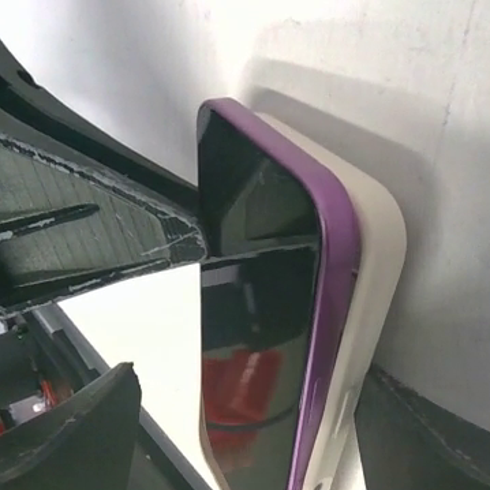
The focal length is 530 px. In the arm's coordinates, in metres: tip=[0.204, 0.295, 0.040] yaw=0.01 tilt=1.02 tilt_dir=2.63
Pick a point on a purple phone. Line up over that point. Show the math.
Purple phone: at (277, 275)
Where the gripper would land: (250, 371)
Gap right in the picture ~ 0.014 m
Gap up in the picture ~ 0.034 m
Picture right, in the arm's axes = (cos(yaw), sin(yaw)) = (cos(0.01), sin(0.01)) = (1.000, 0.010)
Picture up, in the arm's axes = (-sin(yaw), cos(yaw)) = (-0.010, 1.000)
Move = gap right * picture right + gap up * picture up = 0.014 * (1.000, 0.010) + 0.034 * (-0.010, 1.000) = (0.014, 0.034) m
Target = tip + move = (0.204, 0.295) + (0.014, 0.034) = (0.218, 0.329) m
Length of the move = sqrt(0.014**2 + 0.034**2) = 0.037 m
Lined up before the move (within 0.02 m)? 0.037 >= 0.02, so no
